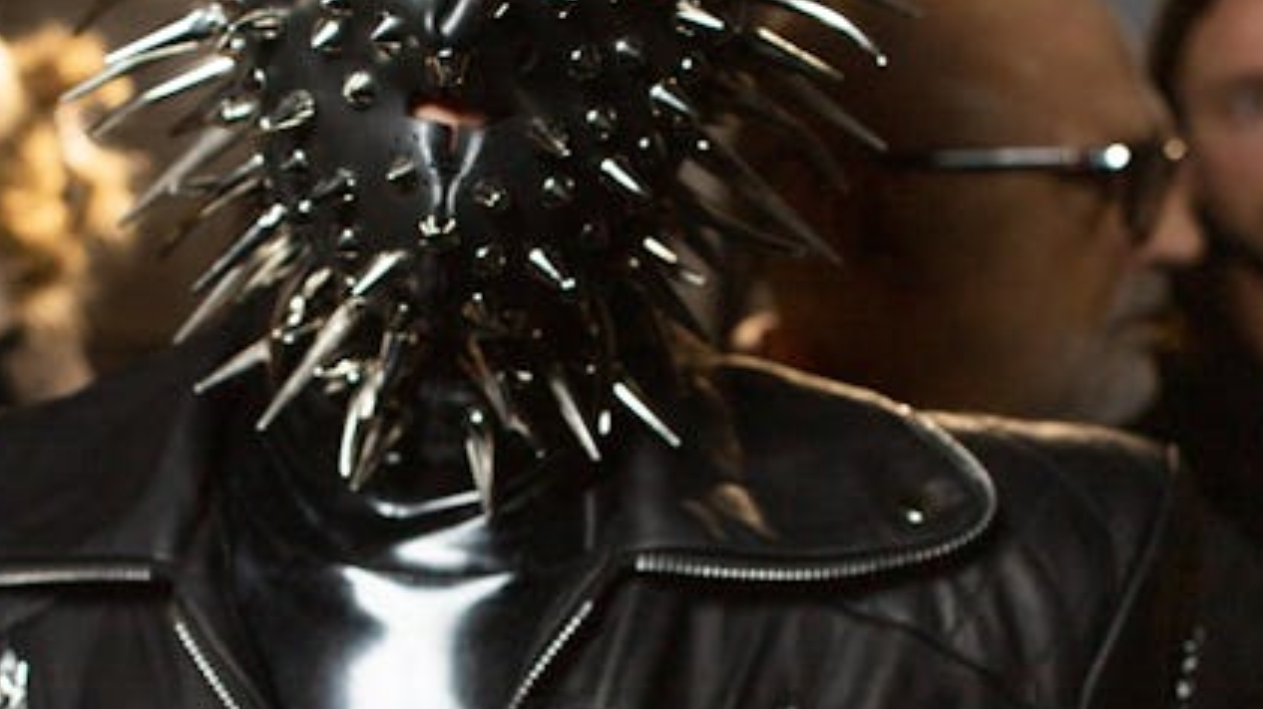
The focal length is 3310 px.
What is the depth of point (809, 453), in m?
1.20
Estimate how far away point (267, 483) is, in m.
1.22
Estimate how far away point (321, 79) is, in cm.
108.8
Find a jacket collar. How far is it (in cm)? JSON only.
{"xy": [650, 504], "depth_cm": 116.1}
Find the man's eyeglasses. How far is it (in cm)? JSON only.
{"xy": [1063, 160], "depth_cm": 143.8}
